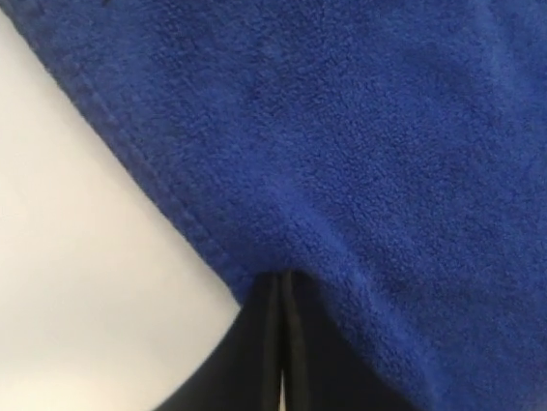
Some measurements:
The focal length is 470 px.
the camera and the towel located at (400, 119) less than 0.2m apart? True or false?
True
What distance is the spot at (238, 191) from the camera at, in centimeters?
About 11.4cm
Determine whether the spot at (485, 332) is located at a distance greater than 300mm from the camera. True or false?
False
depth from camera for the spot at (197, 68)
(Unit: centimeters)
About 11.3cm
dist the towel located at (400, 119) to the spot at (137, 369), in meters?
About 0.094m
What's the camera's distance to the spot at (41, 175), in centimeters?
About 11.0cm
